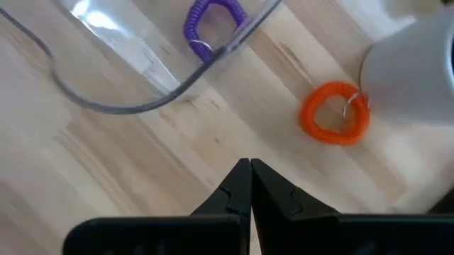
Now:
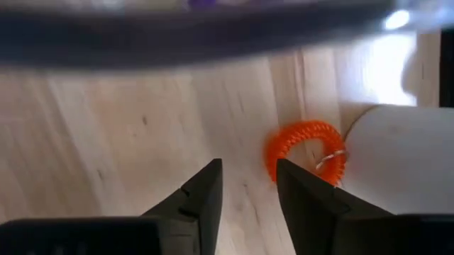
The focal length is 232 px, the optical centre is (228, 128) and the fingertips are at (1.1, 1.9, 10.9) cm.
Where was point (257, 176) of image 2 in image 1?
[303, 139]
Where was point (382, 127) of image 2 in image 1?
[384, 58]
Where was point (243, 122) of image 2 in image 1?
[273, 112]
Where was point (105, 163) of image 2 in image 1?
[208, 173]
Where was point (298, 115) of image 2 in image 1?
[309, 86]
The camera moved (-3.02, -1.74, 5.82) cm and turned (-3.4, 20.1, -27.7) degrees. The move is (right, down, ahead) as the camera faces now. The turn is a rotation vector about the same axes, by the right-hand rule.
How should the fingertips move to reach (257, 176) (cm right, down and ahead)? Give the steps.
Match in image 1: (303, 139)
Lens distortion: small
Without the rotation = (303, 139) rotated by (3.4, -20.1, 27.7) degrees = (212, 139)
Shift in x = 212 - 257 = -45 px
Pixels from centre = 212 - 228 = -16 px
Depth = (focal length * move right - pixels from centre * move ahead) / shift = (232 * (-3.02) - (-16) * 5.82) / (-45) = (-700.64 - (-93.12)) / (-45) = -607.52 / (-45) = 13.5 cm
Right of the camera = (x - centre x) * depth / focal length = (257 - 228) * 13.5 / 232 = 1.7 cm
Down from the camera = (y - centre y) * depth / focal length = (176 - 128) * 13.5 / 232 = 2.8 cm
From the fingertips = (right, down, depth) - fingertips = (1.7, 2.8, 13.5) - (1.1, 1.9, 10.9) = (0.6, 0.9, 2.6) cm
Would closing now pinch that exact spot? no
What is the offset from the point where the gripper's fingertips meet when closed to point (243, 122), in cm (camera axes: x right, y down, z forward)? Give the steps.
Match in image 1: (273, 112)
Lens distortion: small
Without the rotation = (273, 112) rotated by (3.4, -20.1, 27.7) degrees = (199, 102)
Shift in x = 199 - 243 = -44 px
Pixels from centre = 199 - 228 = -29 px
Depth = (focal length * move right - pixels from centre * move ahead) / shift = (232 * (-3.02) - (-29) * 5.82) / (-44) = (-700.64 - (-168.78)) / (-44) = -531.86 / (-44) = 12.1 cm
Right of the camera = (x - centre x) * depth / focal length = (243 - 228) * 12.1 / 232 = 0.8 cm
Down from the camera = (y - centre y) * depth / focal length = (122 - 128) * 12.1 / 232 = -0.3 cm
From the fingertips = (right, down, depth) - fingertips = (0.8, -0.3, 12.1) - (1.1, 1.9, 10.9) = (-0.3, -2.2, 1.2) cm
Would closing now pinch that exact spot? no
